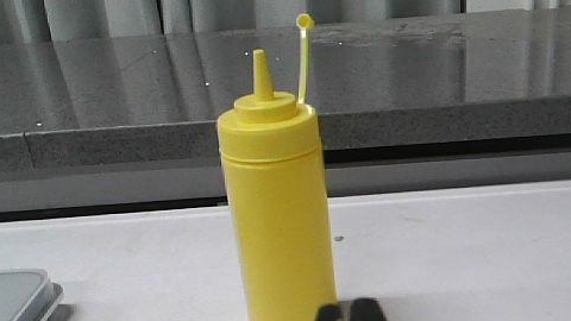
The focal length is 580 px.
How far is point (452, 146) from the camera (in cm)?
62.3
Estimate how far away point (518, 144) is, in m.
0.62
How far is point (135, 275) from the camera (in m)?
0.51
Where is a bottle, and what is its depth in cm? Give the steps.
Position in the image: (270, 145)
Edges: (228, 192), (324, 184)
Span in pixels = √((324 - 228)² + (192 - 184)²) = 96 px
True span ≈ 5.8 cm
Depth = focal length × true span / span in pixels = 580 × 5.8 / 96 = 35.0 cm
